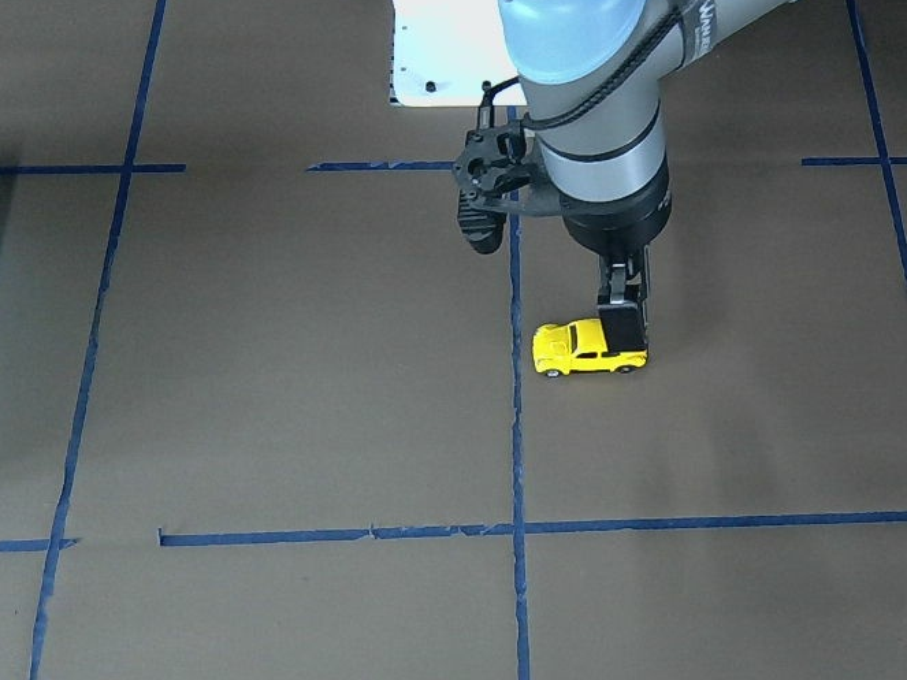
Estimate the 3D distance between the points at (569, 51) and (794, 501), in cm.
50.7
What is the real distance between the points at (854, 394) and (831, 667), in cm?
26.1
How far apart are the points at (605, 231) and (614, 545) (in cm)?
33.2
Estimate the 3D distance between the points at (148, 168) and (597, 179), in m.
0.635
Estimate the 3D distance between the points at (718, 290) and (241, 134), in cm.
53.0
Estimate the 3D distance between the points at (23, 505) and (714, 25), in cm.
70.2
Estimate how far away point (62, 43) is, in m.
1.031
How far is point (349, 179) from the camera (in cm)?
97.6
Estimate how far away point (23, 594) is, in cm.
79.1
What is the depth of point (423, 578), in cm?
81.2
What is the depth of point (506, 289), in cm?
93.1
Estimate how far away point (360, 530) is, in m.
0.827
